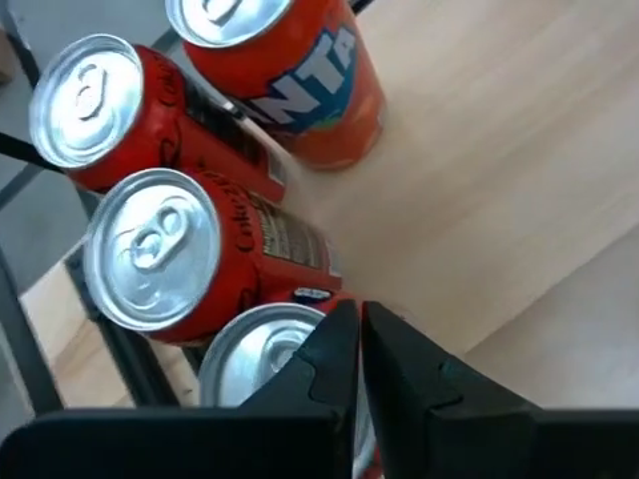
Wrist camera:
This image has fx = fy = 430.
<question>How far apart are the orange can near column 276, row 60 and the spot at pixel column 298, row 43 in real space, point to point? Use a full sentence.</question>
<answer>The 3D distance between the orange can near column 276, row 60 and the spot at pixel column 298, row 43 comes to 0.4 inches.</answer>
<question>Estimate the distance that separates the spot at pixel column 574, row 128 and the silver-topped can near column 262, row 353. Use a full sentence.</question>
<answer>The 3D distance between the spot at pixel column 574, row 128 and the silver-topped can near column 262, row 353 comes to 7.8 inches.</answer>
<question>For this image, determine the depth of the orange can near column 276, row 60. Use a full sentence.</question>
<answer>Measured from the camera, the orange can near column 276, row 60 is 5.9 inches away.</answer>
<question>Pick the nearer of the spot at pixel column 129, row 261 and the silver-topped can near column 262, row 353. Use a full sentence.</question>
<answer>Of the spot at pixel column 129, row 261 and the silver-topped can near column 262, row 353, the camera is closer to the silver-topped can near column 262, row 353.</answer>
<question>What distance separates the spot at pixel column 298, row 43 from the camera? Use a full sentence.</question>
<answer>Relative to the camera, the spot at pixel column 298, row 43 sits at a depth of 5.9 inches.</answer>
